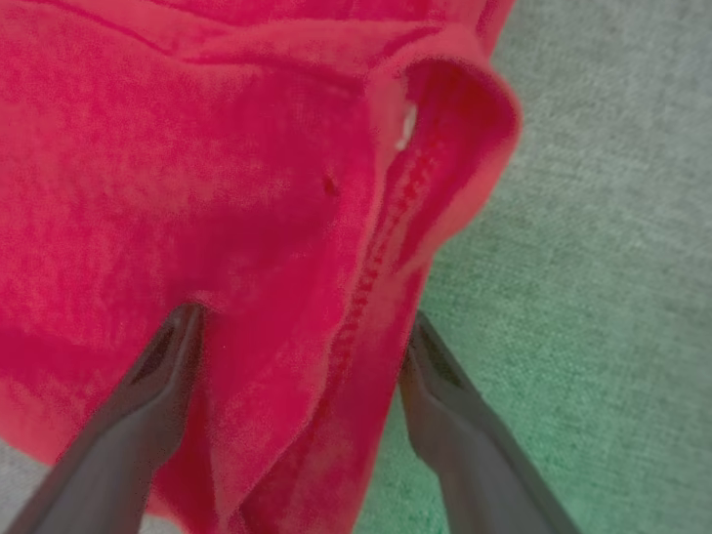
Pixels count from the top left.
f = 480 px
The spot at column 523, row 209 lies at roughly 9 centimeters from the camera.
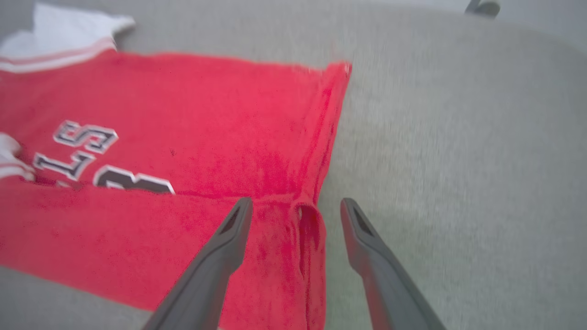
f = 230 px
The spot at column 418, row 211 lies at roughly 18 centimeters from the camera.
